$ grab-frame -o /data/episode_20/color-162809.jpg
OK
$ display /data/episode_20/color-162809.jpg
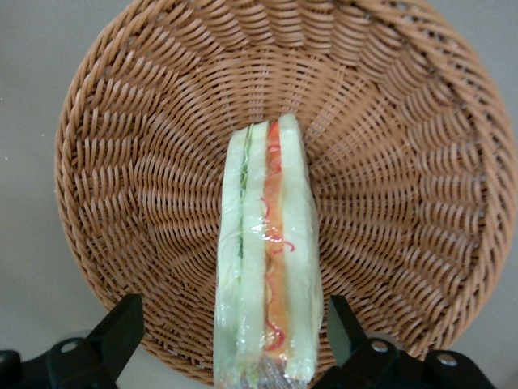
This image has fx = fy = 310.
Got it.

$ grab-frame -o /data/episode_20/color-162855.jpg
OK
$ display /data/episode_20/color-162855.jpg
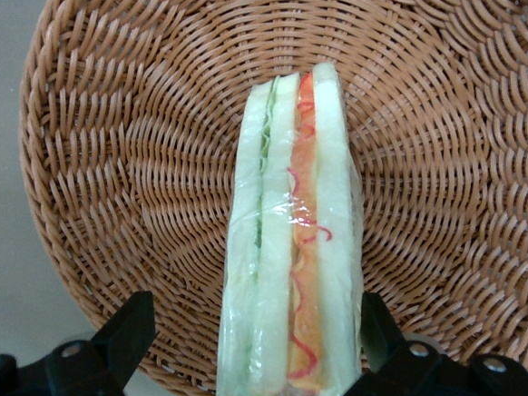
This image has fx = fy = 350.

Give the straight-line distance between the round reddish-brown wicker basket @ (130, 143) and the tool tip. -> 0.135 m.
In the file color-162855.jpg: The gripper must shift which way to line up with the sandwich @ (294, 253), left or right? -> Right.
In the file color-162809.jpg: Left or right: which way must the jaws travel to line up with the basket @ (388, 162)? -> Right.
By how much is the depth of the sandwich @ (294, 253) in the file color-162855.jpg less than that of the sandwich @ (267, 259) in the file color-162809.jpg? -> 0.030 m.
